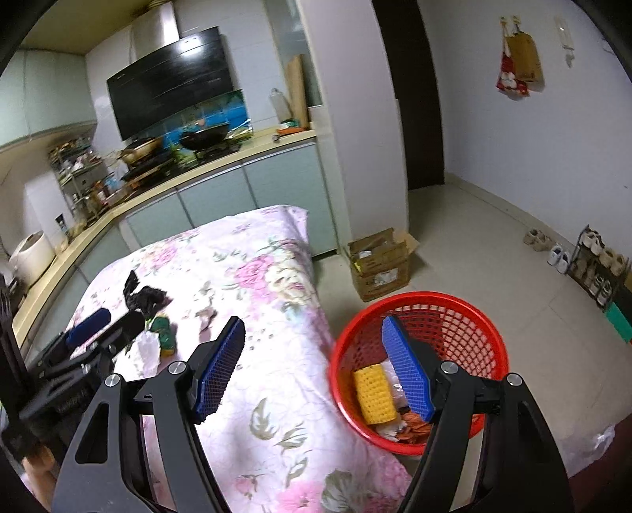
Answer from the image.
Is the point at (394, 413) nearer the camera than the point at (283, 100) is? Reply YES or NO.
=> YES
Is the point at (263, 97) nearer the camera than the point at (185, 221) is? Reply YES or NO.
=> NO
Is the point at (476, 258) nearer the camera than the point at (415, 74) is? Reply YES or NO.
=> YES
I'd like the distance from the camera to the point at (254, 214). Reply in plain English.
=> Seen from the camera, the point at (254, 214) lies at a depth of 58 cm.
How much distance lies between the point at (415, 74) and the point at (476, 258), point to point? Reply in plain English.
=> The point at (476, 258) lies at a distance from the point at (415, 74) of about 158 cm.
